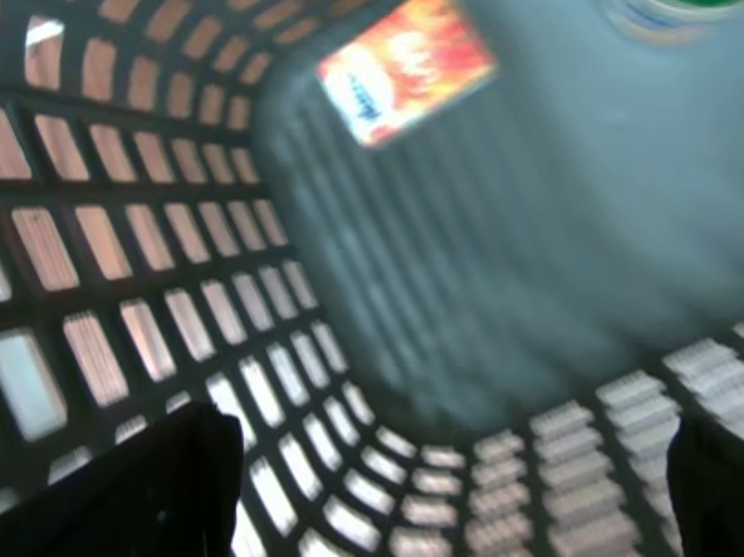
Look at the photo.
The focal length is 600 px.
Q: how big is the orange printed packet lengthwise
1: 7.7 cm
2: 3.6 cm
3: 35.5 cm
4: 16.5 cm
A: 1
Q: check: width of the orange printed packet < 3 cm?
1: Yes
2: No
A: 2
Q: Give the depth of the orange printed packet relative to the camera.
1: 29.1 cm
2: 13.6 cm
A: 1
Q: what depth is the grey plastic lattice basket at
1: 15.1 cm
2: 21.2 cm
A: 2
